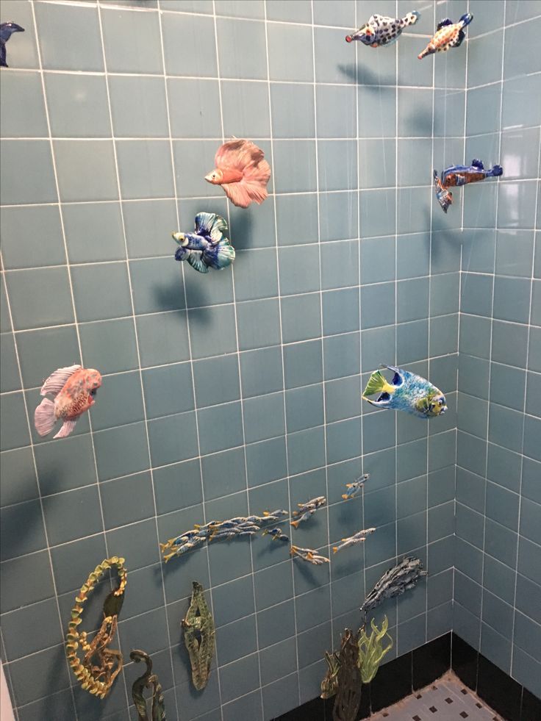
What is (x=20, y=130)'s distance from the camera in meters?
1.11

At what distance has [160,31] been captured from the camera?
1.20 metres

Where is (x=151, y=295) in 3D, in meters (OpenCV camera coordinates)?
(-0.29, -0.16, 1.30)

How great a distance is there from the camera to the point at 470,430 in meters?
1.80

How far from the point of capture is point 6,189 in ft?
3.69

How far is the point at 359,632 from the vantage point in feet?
5.59

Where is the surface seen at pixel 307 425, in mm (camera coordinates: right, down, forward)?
(107, 187, 1572)

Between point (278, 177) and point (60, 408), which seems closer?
point (60, 408)

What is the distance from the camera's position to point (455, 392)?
71.9 inches

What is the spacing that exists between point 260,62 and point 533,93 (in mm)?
721

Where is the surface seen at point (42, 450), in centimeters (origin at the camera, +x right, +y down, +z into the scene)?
(-52, 21, 125)

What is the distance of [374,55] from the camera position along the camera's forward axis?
1.45 metres

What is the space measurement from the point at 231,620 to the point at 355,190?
126cm

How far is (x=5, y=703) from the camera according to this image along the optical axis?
123cm

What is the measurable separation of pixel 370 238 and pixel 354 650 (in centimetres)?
123

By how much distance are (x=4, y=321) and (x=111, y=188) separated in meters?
0.37

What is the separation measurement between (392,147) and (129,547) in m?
1.29

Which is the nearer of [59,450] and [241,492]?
[59,450]

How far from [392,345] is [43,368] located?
99 cm

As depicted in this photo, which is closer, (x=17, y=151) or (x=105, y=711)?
(x=17, y=151)

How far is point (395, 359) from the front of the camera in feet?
5.49
